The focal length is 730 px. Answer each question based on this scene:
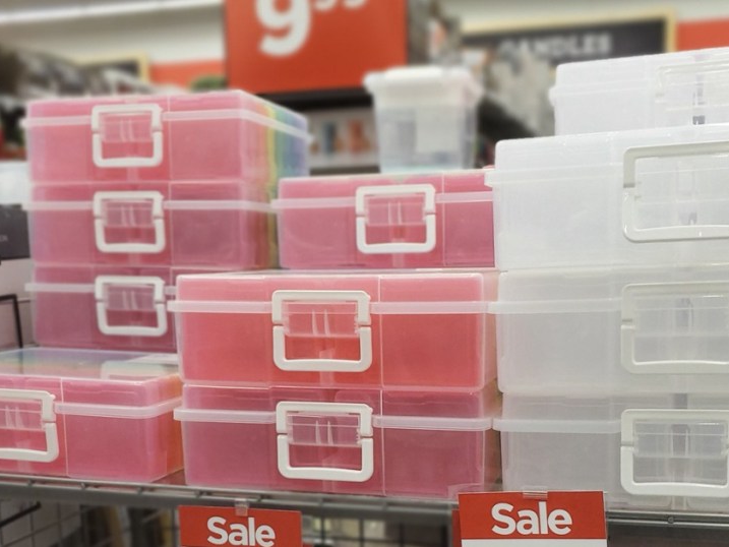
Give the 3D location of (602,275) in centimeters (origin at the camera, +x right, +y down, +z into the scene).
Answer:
(23, 0, 70)

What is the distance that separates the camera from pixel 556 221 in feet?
2.32

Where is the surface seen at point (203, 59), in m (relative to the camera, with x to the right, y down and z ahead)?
(-1.05, -1.41, 4.84)

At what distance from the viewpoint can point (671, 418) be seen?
678mm

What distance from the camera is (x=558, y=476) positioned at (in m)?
0.73

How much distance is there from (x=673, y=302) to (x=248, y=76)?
4.88 feet

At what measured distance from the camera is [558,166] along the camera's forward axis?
71cm

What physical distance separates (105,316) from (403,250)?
17.2 inches

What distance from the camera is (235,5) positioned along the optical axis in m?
1.90

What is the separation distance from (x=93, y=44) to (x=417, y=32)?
150 inches

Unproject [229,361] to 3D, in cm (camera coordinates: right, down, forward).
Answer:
(-15, 10, 82)

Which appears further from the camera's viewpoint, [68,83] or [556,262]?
[68,83]

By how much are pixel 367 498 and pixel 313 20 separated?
4.69 ft

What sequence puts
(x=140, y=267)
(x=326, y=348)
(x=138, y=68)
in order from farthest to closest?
(x=138, y=68)
(x=140, y=267)
(x=326, y=348)

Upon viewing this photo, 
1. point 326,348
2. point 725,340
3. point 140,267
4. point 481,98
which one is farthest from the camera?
point 481,98

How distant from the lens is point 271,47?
74.7 inches

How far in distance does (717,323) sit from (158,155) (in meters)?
0.72

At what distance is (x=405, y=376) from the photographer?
2.50 ft

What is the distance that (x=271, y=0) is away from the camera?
1.89 meters

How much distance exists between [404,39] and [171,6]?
10.9 ft

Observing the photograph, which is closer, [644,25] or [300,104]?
[300,104]

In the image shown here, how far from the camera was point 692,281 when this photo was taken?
66 centimetres
